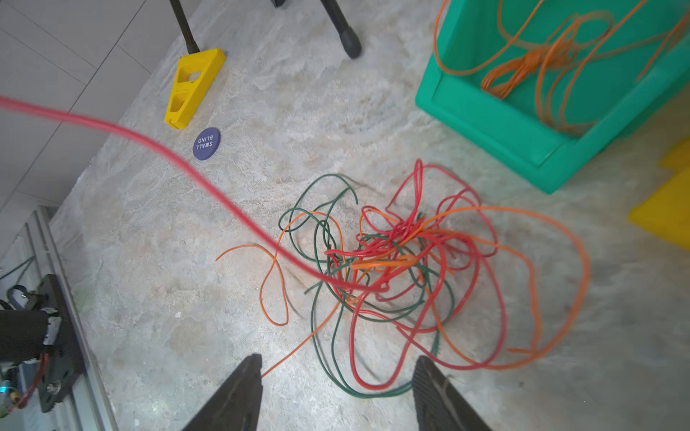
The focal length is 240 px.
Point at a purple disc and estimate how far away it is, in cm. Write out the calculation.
Pixel: (207, 141)
Endpoints: (196, 158), (216, 128)
Span in pixels = sqrt((216 - 196)**2 + (158 - 128)**2) = 36 px
Physical span ~ 5.0 cm
Depth = focal length * physical span / span in pixels = 240 * 5.0 / 36 = 33.3 cm
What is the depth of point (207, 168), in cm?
34.1
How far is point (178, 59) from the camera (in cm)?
46.2
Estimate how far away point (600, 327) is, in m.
0.151
